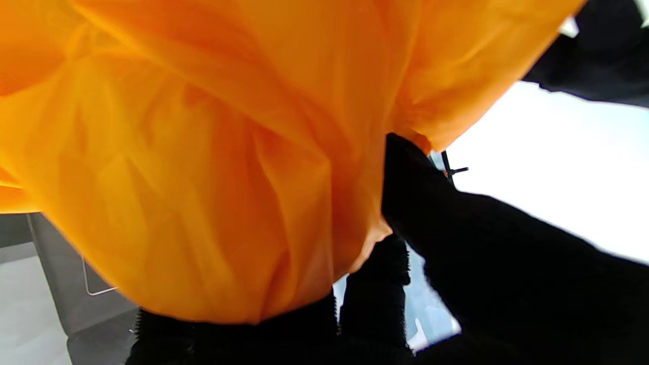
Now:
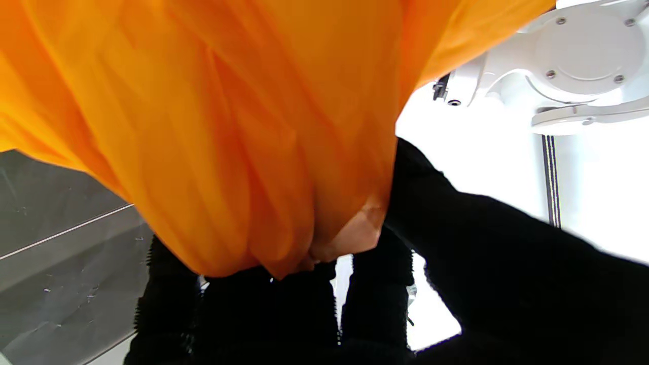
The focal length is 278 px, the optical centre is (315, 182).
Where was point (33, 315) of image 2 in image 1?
[117, 351]
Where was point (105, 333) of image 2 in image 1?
out of view
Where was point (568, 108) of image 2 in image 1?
out of view
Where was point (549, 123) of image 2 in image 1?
out of view
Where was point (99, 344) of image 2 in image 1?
out of view
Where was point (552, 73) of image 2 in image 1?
out of view
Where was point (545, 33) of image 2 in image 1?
out of view
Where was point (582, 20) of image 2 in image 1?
out of view
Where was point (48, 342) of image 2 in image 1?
out of view
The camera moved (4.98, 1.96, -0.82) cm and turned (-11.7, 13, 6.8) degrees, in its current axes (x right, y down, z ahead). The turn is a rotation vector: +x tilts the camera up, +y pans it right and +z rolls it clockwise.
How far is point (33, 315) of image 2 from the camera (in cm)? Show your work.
In image 1: (117, 351)
Lens distortion: too large to triangulate
Depth ≈ 40.3 cm
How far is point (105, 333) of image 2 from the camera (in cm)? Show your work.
In image 1: out of view, so can't triangulate
Depth ≈ 47.3 cm
